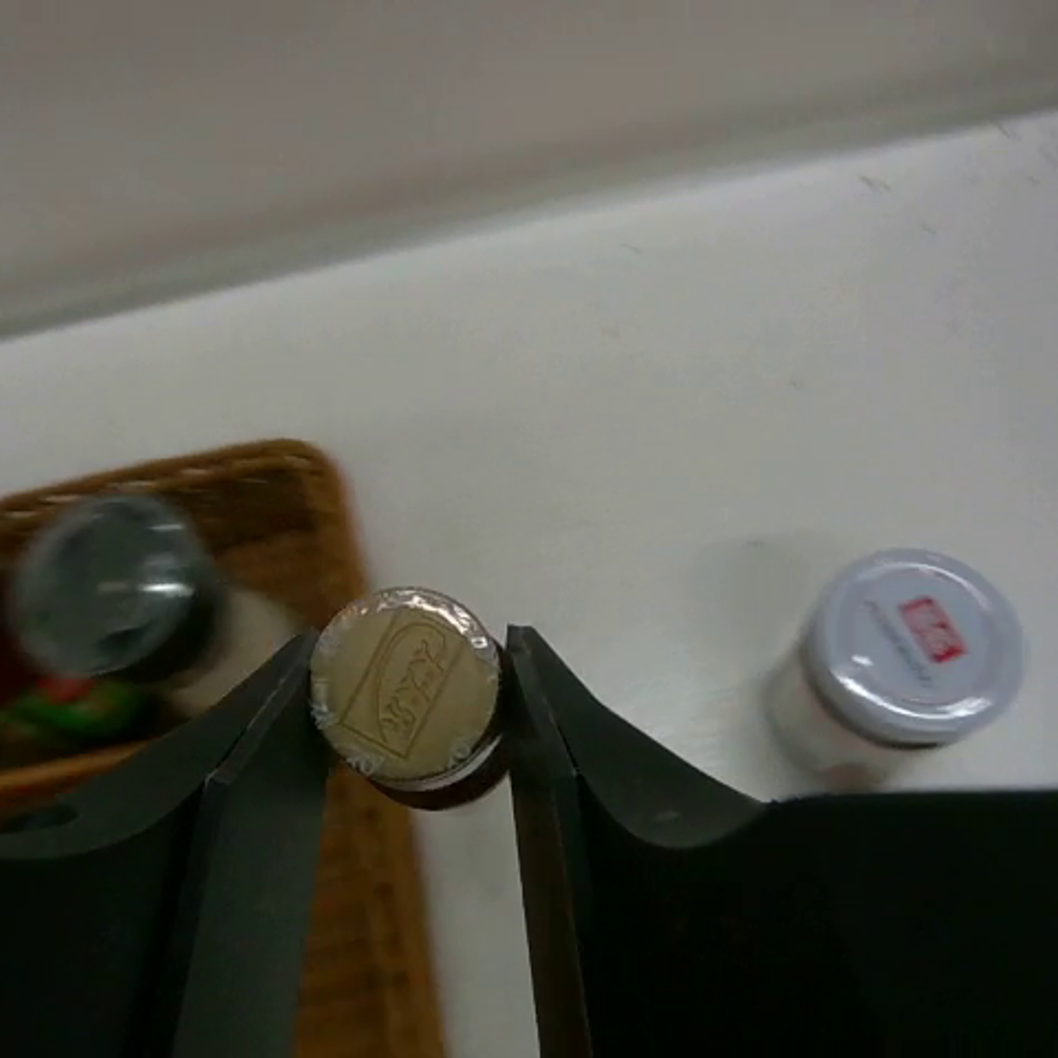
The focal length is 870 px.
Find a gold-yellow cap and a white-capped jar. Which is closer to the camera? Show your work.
Gold-yellow cap: at (406, 682), depth ≈ 11.8 cm
White-capped jar: at (895, 644), depth ≈ 27.1 cm
Compare the depths: 11.8 < 27.1
Closer to the camera: gold-yellow cap
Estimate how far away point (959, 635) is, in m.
0.269
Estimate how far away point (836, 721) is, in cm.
28.7
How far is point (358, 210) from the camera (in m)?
0.514
